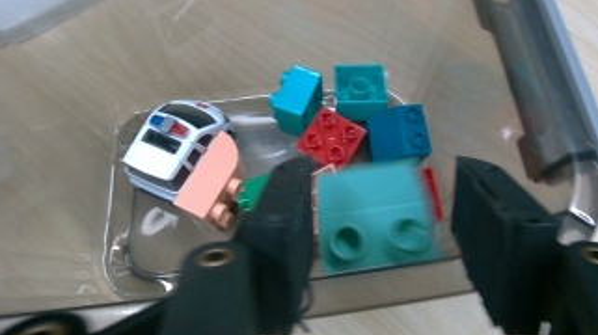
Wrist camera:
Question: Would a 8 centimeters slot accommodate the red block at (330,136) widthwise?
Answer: yes

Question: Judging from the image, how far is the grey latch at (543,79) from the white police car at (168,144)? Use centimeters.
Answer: 18.2 centimeters

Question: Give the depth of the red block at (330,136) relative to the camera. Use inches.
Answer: 9.6 inches

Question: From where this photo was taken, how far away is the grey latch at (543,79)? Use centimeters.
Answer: 14.2 centimeters

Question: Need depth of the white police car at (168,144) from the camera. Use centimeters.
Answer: 21.6 centimeters

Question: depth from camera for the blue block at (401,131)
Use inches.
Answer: 9.3 inches

